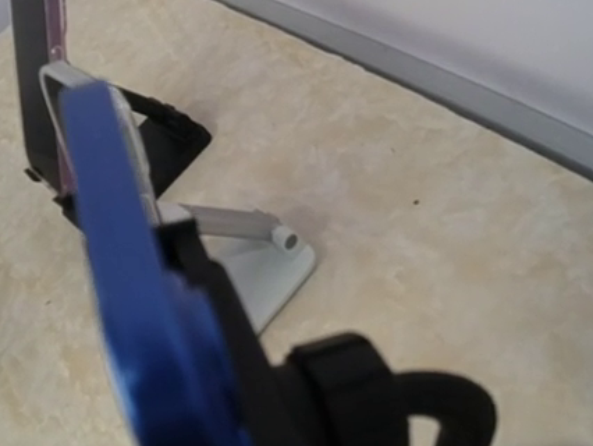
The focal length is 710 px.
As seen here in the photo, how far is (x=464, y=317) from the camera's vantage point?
344mm

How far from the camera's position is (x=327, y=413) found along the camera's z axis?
9.8 centimetres

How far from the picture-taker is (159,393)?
0.060 m

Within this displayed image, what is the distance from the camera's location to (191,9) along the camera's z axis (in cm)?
63.1

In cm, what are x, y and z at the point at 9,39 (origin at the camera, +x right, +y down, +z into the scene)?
(-33.7, -21.5, 78.3)

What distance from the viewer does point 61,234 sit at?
20.42 inches

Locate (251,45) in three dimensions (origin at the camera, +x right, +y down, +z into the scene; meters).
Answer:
(-0.036, -0.141, 0.555)

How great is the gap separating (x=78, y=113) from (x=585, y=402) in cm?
27.3

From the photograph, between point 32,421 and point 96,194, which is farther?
point 32,421

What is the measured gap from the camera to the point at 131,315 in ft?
0.210

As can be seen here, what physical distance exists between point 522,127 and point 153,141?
0.870 ft

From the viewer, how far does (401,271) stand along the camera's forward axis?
37.5cm

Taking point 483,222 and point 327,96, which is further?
point 327,96

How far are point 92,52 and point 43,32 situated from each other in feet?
0.914

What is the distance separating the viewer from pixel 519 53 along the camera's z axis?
0.386 m

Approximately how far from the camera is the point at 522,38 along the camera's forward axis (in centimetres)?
37.1

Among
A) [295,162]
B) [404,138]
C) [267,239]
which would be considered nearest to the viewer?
[267,239]

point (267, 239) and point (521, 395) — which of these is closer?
point (521, 395)

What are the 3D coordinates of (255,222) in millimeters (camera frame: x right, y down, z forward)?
(-23, 0, 391)

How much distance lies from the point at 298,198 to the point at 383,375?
13.20 inches

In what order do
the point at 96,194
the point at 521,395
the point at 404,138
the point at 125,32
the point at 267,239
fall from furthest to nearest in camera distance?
the point at 125,32, the point at 404,138, the point at 267,239, the point at 521,395, the point at 96,194

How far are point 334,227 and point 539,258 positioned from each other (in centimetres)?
12.0
